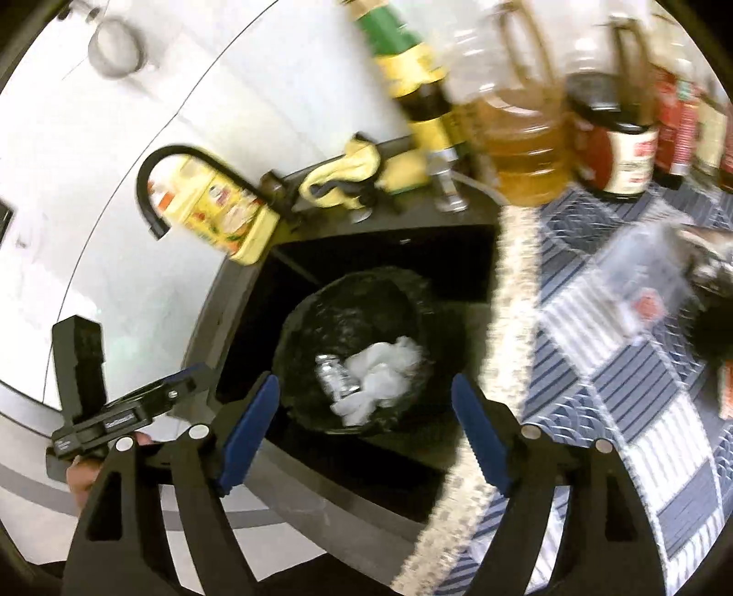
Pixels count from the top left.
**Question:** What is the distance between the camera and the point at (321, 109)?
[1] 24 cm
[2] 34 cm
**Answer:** 2

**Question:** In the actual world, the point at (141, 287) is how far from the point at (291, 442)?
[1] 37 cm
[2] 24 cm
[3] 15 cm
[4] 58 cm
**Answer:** 1

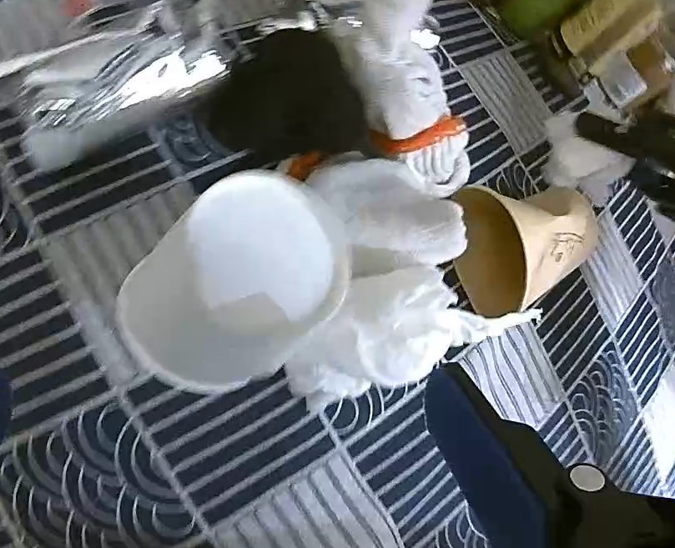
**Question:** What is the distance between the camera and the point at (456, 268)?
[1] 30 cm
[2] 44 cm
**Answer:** 1

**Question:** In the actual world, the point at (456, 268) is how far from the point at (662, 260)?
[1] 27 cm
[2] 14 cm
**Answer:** 1

